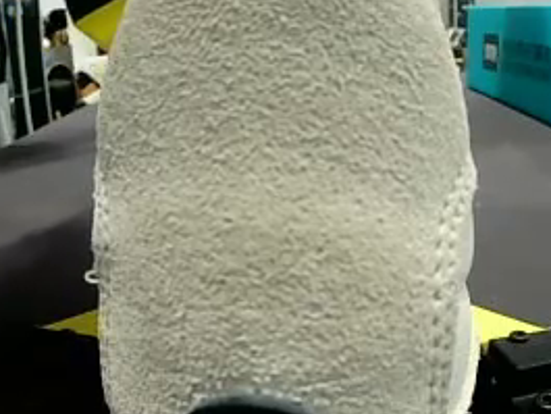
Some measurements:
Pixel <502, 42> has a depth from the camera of 52.6 centimetres.
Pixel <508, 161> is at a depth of 33.2 centimetres.
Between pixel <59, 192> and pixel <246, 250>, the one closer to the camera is pixel <246, 250>.
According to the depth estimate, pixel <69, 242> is 23.8 centimetres from the camera.
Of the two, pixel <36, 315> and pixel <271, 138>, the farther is pixel <36, 315>.
